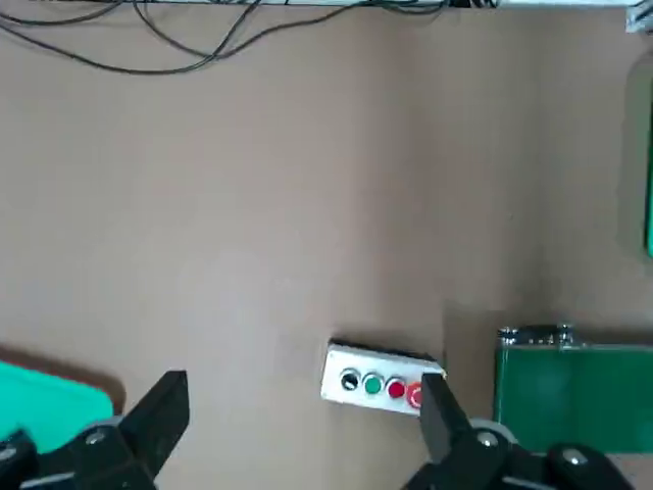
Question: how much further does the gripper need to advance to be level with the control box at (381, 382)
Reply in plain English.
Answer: For the fingertips to be even with the control box at (381, 382), the arm must advance 378 millimeters.

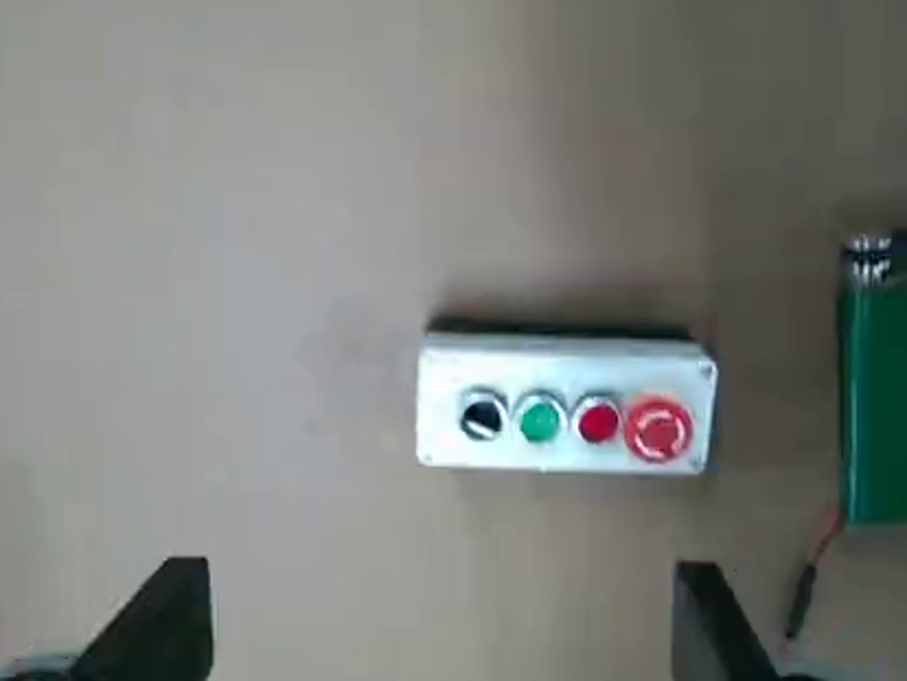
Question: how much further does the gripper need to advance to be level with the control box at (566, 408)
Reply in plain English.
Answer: For the fingertips to be even with the control box at (566, 408), the arm must advance 327 millimeters.

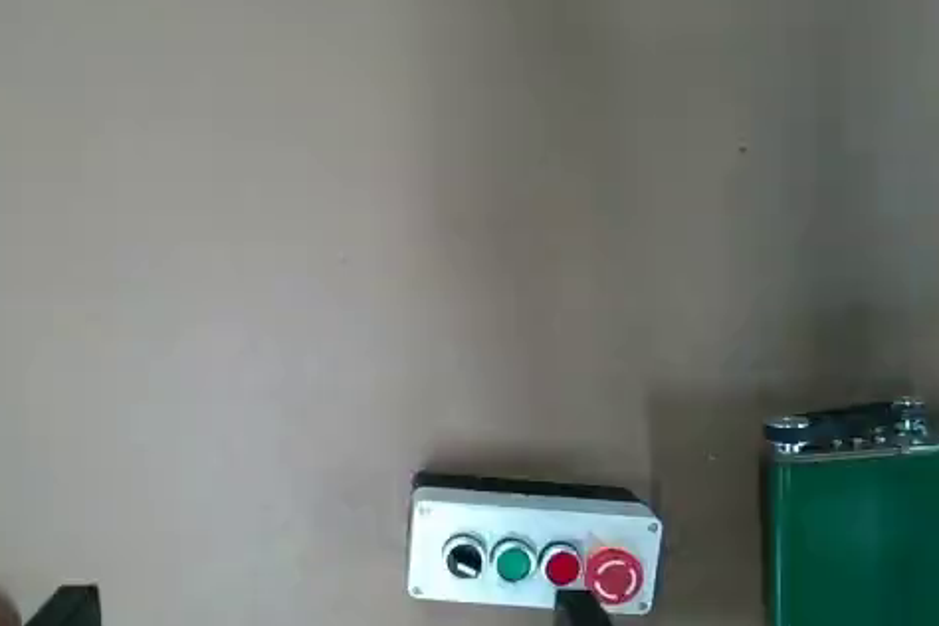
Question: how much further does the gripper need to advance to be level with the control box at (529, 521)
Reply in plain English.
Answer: For the fingertips to be even with the control box at (529, 521), the arm must advance 360 millimeters.

